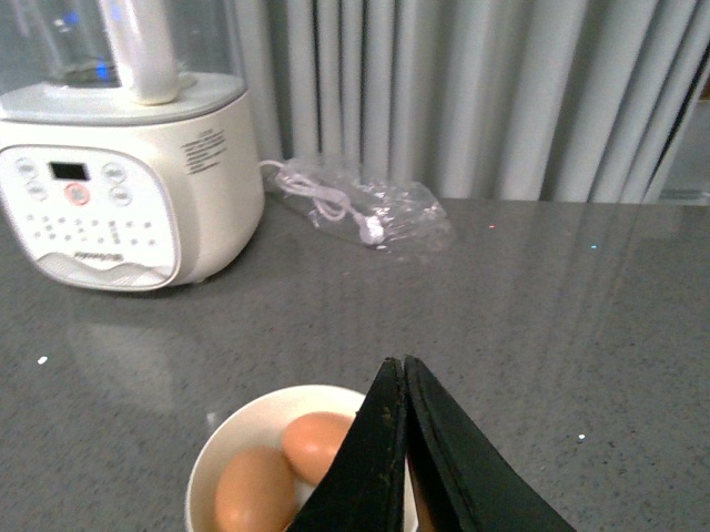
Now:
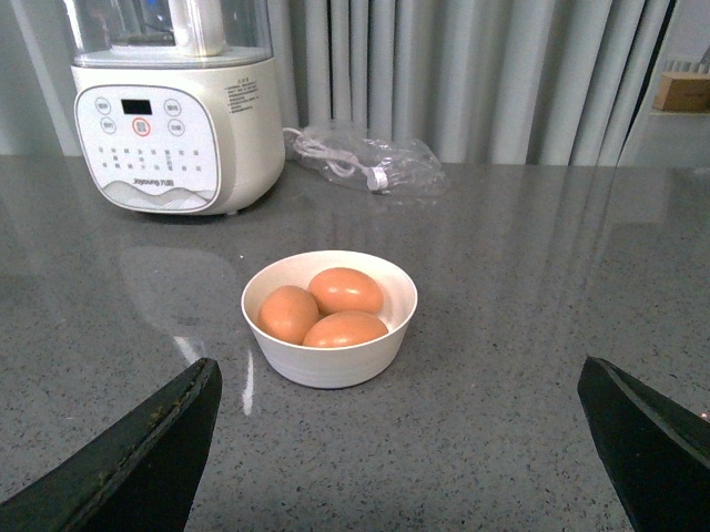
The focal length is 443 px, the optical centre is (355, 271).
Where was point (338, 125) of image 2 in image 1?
[328, 161]
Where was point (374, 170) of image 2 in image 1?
[368, 221]
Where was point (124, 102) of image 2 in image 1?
[54, 165]
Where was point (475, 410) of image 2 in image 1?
out of view
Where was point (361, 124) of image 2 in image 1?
[353, 156]
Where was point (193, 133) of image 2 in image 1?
[143, 203]
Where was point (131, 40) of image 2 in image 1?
[65, 78]
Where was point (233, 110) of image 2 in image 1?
[193, 170]
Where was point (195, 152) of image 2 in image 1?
[147, 224]
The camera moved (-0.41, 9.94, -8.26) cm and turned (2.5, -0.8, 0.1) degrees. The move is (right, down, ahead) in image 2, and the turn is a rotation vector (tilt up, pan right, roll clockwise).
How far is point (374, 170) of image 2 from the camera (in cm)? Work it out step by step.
In image 1: (368, 221)
Lens distortion: small
With the camera's turn undone = (368, 221) rotated by (-2.5, 0.8, -0.1) degrees = (374, 240)
Disparity in y = 240 − 170 = 70 px
Pixels from centre = 240 − 271 = -31 px
Depth = (focal length × move down − pixels from centre × move ahead) / disparity = (443 × 9.94 − (-31) × (-8.26)) / 70 = (4403.42 − 256.06) / 70 = 4147.36 / 70 = 59.2 cm
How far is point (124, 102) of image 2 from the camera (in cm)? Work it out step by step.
In image 1: (54, 165)
Lens distortion: small
With the camera's turn undone = (54, 165) rotated by (-2.5, 0.8, -0.1) degrees = (66, 187)
Disparity in y = 187 − 102 = 85 px
Pixels from centre = 187 − 271 = -84 px
Depth = (focal length × move down − pixels from centre × move ahead) / disparity = (443 × 9.94 − (-84) × (-8.26)) / 85 = (4403.42 − 693.84) / 85 = 3709.58 / 85 = 43.6 cm
